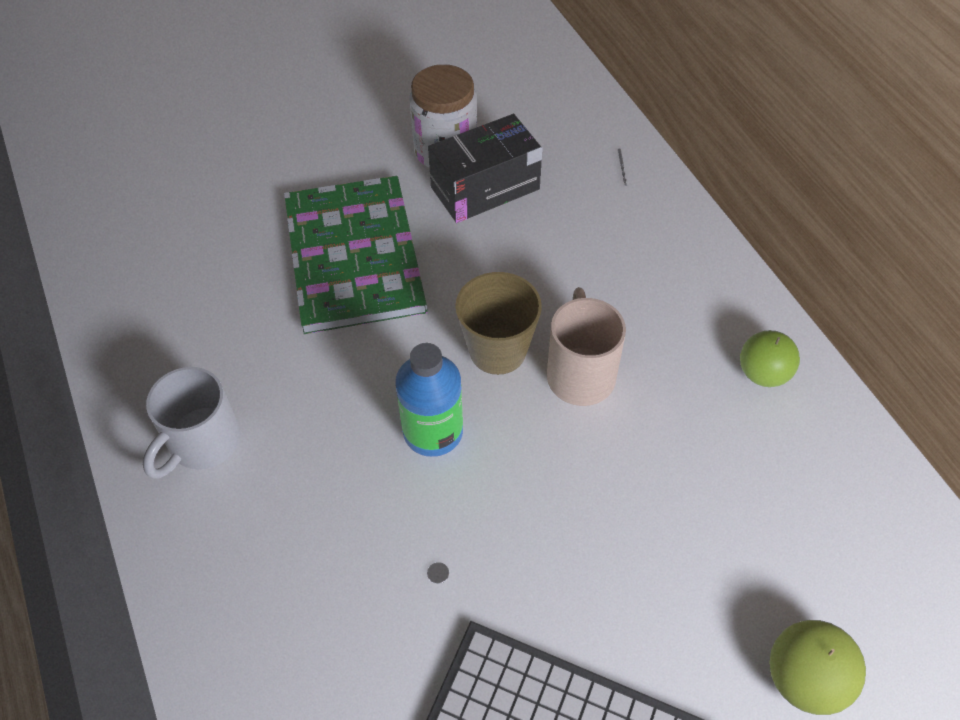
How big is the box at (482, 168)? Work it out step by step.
Actual size: about 14.3 cm
Opposite edges: (432, 188), (540, 145)
Size in the image = sqrt((540 - 432)^2 + (188 - 145)^2) = 116 px
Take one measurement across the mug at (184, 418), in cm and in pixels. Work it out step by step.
Actual size: about 10.1 cm
Opposite edges: (175, 370), (195, 468)
Size in the image = sqrt((195 - 175)^2 + (468 - 370)^2) = 100 px
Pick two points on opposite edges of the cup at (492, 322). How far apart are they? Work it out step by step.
Actual size: about 10.6 cm
Opposite edges: (478, 367), (509, 273)
Size in the image = sqrt((509 - 478)^2 + (367 - 273)^2) = 99 px
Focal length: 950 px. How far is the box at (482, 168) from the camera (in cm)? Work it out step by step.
Depth = focal length * actual size / size in the image = 950 * 14.3 / 116 = 117.1 cm
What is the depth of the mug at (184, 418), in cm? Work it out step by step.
Depth = focal length * actual size / size in the image = 950 * 10.1 / 100 = 96.0 cm
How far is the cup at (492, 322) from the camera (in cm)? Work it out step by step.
Depth = focal length * actual size / size in the image = 950 * 10.6 / 99 = 101.7 cm
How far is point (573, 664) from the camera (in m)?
0.853
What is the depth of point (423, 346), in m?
0.894
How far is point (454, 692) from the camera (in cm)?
83.9
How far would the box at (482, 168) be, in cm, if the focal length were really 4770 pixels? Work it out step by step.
Depth = focal length * actual size / size in the image = 4770 * 14.3 / 116 = 588.0 cm
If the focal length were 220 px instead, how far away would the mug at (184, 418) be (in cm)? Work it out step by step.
Depth = focal length * actual size / size in the image = 220 * 10.1 / 100 = 22.2 cm
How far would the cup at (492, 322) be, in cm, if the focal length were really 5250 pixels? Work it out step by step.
Depth = focal length * actual size / size in the image = 5250 * 10.6 / 99 = 562.1 cm
